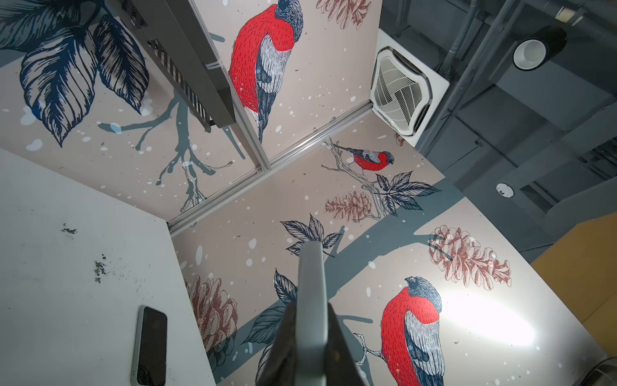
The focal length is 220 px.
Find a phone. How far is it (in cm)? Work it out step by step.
Pixel: (148, 355)
Endpoints: (135, 345), (166, 346)
Span in pixels = sqrt((166 - 135)^2 + (346 - 345)^2) = 31 px
Actual span ≈ 6.7 cm
Depth = focal length * actual span / span in pixels = 220 * 6.7 / 31 = 47.5 cm
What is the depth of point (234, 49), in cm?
52.1
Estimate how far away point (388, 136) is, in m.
0.88
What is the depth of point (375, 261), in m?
0.70
